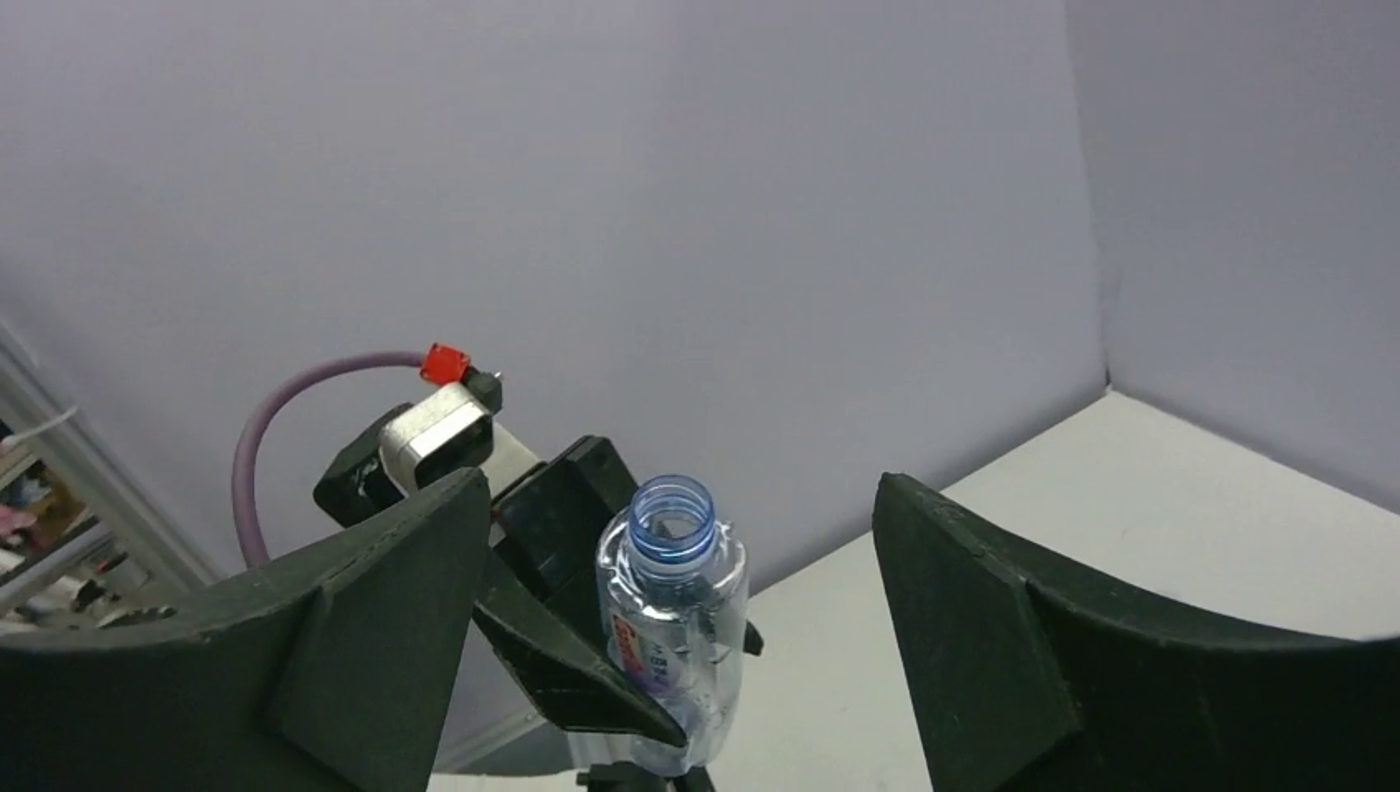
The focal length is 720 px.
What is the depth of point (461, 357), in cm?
32.7
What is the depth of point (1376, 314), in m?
0.63
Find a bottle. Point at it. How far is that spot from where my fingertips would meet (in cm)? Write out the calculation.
Where the fingertips would meet: at (680, 482), depth: about 14.9 cm
Bottle: at (672, 561), depth: about 23.1 cm
Ahead = object depth - fingertip depth = 23.1 - 14.9 = 8.2 cm
Right of the fingertips: about -0.4 cm
Down from the fingertips: about 3.6 cm
Straight-line distance = sqrt(ahead^2 + right^2 + down^2) = sqrt(8.2^2 + (-0.4)^2 + 3.6^2) = 9.0 cm
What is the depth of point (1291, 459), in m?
0.77
